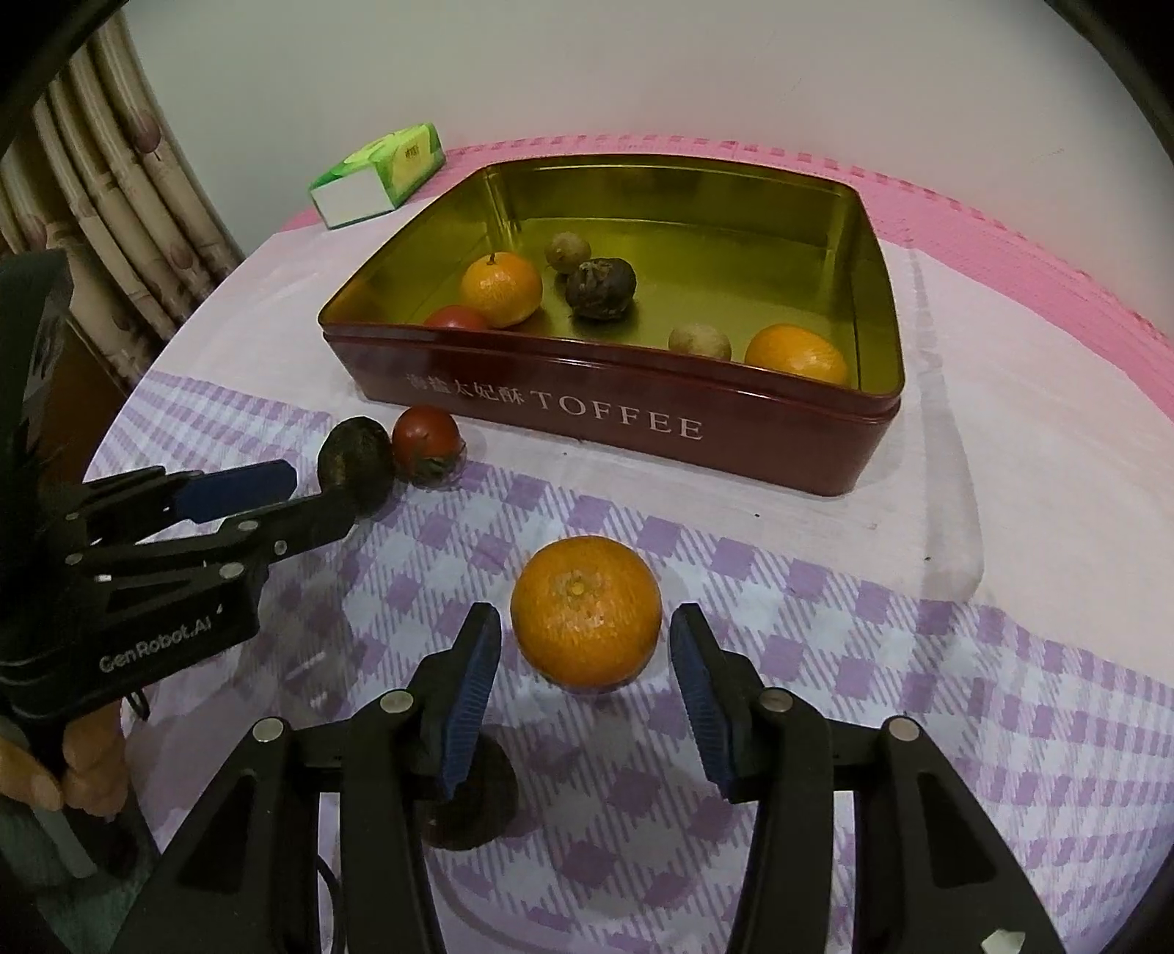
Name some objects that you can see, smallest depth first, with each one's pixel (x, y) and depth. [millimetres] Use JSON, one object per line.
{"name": "dark round fruit", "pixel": [480, 809], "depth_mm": 92}
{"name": "orange fruit", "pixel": [586, 611], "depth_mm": 110}
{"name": "orange fruit", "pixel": [793, 349], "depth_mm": 138}
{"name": "dark round fruit", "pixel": [356, 457], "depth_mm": 154}
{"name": "red tomato", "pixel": [427, 443], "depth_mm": 159}
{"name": "small brown round fruit", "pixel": [697, 339], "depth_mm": 160}
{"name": "red tomato", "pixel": [453, 316], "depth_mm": 184}
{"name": "orange fruit", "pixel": [504, 287], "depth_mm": 190}
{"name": "dark round fruit", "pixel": [599, 289], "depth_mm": 191}
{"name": "small brown round fruit", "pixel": [565, 252], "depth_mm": 215}
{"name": "dark red toffee tin", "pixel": [740, 249], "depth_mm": 224}
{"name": "green tissue pack", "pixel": [376, 179], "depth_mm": 318}

